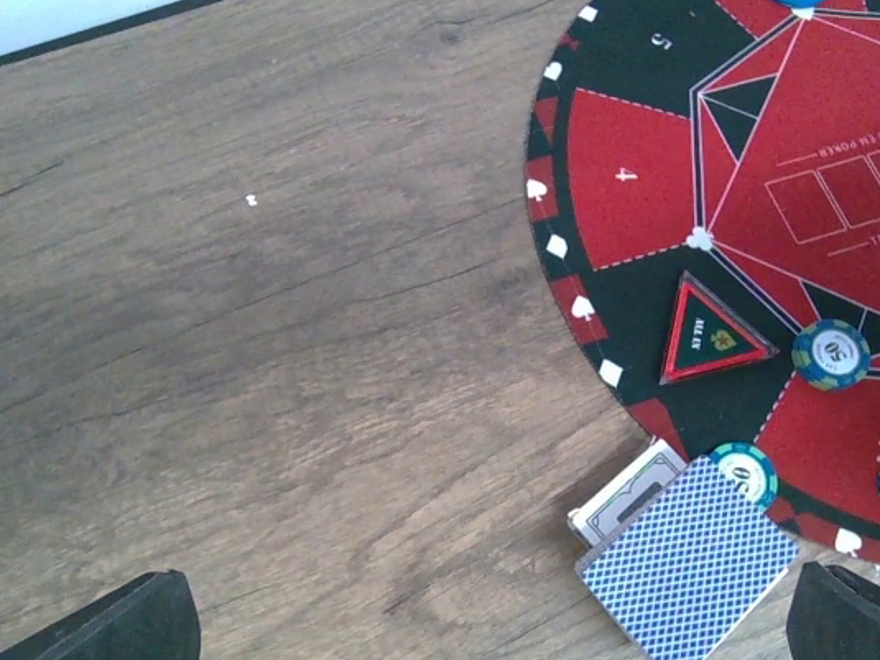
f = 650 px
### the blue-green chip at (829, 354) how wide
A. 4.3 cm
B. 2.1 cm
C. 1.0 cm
A.

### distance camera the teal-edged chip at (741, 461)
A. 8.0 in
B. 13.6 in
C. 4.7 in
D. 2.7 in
B.

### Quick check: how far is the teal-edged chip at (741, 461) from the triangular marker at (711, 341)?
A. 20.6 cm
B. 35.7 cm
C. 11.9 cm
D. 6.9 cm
D.

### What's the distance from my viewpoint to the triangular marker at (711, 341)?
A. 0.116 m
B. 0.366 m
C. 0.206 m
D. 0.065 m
B.

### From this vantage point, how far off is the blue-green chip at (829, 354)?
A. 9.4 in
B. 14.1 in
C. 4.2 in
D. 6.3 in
B.

